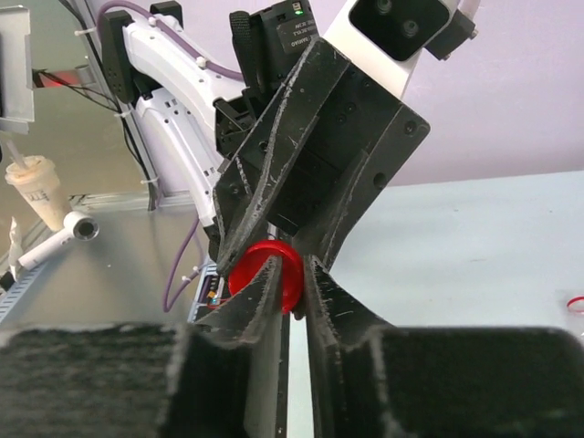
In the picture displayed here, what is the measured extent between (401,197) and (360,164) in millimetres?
619

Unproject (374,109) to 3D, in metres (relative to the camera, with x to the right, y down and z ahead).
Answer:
(0.043, -0.061, 0.194)

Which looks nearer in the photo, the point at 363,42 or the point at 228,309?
the point at 228,309

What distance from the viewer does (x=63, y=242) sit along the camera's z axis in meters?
0.735

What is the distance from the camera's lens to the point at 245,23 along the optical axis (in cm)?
24.2

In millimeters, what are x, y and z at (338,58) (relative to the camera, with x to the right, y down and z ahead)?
(21, -80, 175)

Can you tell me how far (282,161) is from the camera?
6.44 inches

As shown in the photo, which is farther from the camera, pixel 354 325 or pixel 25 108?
pixel 25 108

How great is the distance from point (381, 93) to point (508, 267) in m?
0.512

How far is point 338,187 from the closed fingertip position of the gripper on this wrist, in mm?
63

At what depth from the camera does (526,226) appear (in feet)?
2.139

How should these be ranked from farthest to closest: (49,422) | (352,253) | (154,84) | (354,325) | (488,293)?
1. (352,253)
2. (488,293)
3. (154,84)
4. (354,325)
5. (49,422)

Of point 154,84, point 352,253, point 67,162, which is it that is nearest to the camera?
point 154,84

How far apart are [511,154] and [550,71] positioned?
18.4 cm

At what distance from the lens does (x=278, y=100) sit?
0.615 ft

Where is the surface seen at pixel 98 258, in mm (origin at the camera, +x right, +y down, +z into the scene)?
(-401, 76, 717)

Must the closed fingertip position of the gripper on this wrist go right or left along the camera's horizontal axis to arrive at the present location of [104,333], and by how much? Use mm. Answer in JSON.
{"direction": "left", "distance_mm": 18}

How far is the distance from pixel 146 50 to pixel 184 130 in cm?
11.2

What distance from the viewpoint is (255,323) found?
0.257 feet

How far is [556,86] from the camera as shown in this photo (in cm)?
71.9

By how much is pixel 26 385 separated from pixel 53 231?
3.037 ft

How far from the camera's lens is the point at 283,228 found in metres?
0.219

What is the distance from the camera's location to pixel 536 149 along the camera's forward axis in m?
0.805

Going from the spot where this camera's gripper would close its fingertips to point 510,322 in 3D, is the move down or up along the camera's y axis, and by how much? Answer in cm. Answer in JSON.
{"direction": "down", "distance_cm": 12.9}

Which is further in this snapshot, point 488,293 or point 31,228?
point 31,228

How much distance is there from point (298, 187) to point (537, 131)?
79.9 centimetres

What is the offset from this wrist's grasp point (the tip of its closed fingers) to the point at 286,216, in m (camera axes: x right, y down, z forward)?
(-0.004, -0.020, 0.068)
